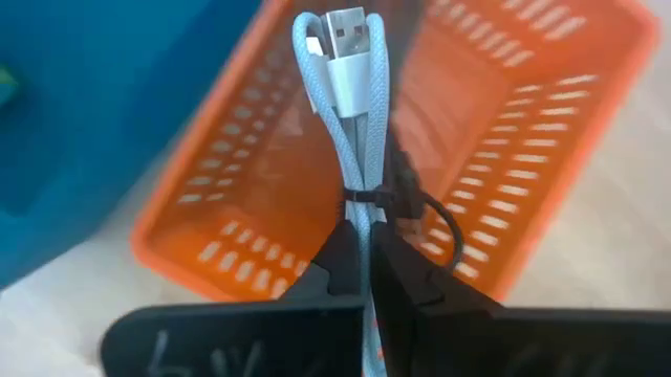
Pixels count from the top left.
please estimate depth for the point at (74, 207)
~5.9 inches

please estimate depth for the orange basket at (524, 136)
~5.7 inches

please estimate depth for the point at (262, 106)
~5.3 inches

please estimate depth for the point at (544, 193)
~4.7 inches

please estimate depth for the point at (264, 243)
~6.2 inches

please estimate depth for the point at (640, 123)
~7.1 inches

